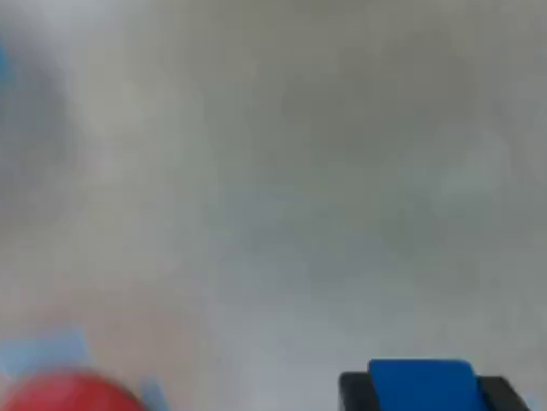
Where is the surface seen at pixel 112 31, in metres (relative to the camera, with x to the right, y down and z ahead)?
(-0.062, -0.067, 0.254)

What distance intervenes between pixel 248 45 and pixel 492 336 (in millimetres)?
169

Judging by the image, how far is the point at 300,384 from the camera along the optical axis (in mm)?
312

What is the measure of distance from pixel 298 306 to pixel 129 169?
9.6cm

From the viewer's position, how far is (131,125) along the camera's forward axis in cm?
26.8

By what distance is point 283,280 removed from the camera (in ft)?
0.958

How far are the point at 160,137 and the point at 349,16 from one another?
0.295 ft

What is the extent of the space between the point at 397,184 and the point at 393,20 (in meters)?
0.066

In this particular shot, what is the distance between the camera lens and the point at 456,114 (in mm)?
260

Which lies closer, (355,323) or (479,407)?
(479,407)

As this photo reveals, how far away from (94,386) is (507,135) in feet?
0.702

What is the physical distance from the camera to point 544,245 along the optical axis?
10.99 inches

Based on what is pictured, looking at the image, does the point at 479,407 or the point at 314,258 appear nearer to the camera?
the point at 479,407

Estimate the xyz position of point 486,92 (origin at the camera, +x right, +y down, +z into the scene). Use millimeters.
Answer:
(84, -44, 256)

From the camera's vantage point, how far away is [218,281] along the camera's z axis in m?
0.294

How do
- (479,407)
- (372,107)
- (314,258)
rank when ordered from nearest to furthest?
(479,407) < (372,107) < (314,258)

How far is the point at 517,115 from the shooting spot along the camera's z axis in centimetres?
25.8

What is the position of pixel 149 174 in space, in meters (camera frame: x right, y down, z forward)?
(-0.052, -0.013, 0.276)

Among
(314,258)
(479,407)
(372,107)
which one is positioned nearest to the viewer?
(479,407)

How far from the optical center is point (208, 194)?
27.8 cm

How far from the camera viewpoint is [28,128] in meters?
0.271

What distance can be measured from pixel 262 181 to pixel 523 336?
138 millimetres
